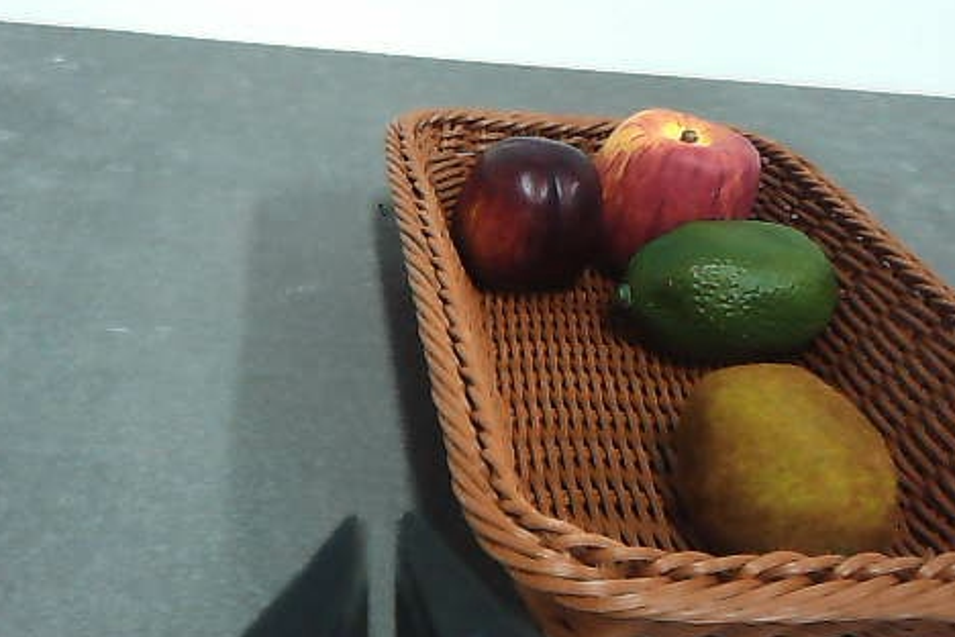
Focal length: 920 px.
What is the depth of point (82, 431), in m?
0.310
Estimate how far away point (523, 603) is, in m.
0.262
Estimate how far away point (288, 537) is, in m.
0.279
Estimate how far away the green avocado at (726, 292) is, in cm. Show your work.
Physical span ≈ 8.0 cm
Edge pixels: (615, 292), (837, 292)
Apparent span = 837 - 615 = 222 px
Distance = focal length · physical span / apparent span = 920 · 8.0 / 222 = 33.2 cm
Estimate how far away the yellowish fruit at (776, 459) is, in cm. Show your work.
Physical span ≈ 6.2 cm
Edge pixels: (668, 459), (890, 459)
Apparent span = 890 - 668 = 222 px
Distance = focal length · physical span / apparent span = 920 · 6.2 / 222 = 25.7 cm
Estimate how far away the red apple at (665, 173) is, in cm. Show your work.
Physical span ≈ 6.6 cm
Edge pixels: (600, 197), (752, 143)
Apparent span = √((752 - 600)² + (197 - 143)²) = 161 px
Distance = focal length · physical span / apparent span = 920 · 6.6 / 161 = 37.7 cm
